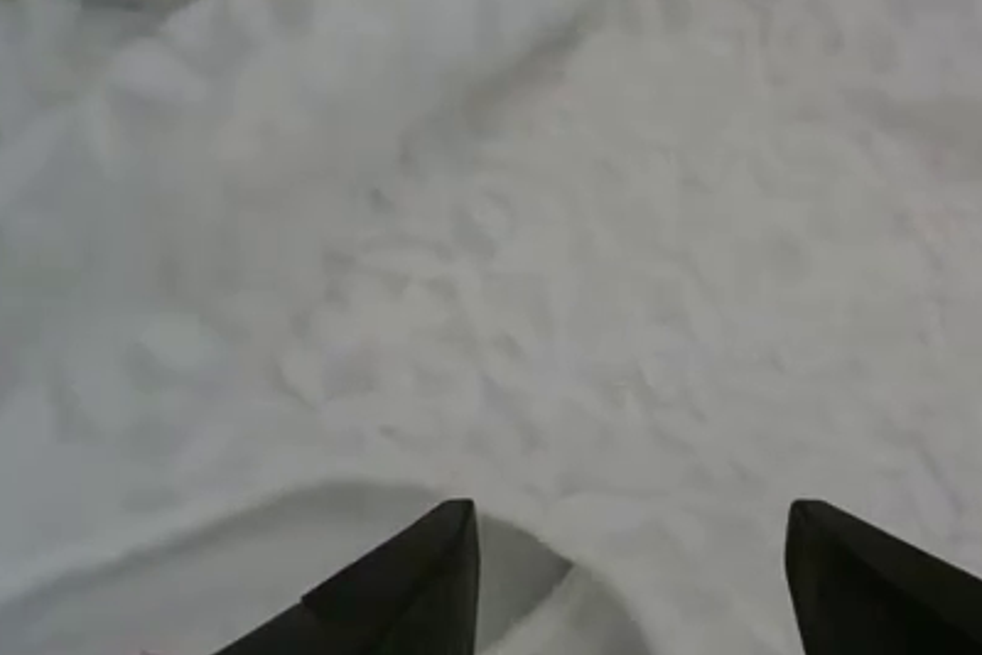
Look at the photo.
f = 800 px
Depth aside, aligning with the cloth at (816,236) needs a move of 8.0 centimetres right and 1.5 centimetres up.
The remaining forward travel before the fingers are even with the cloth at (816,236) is 18.7 centimetres.
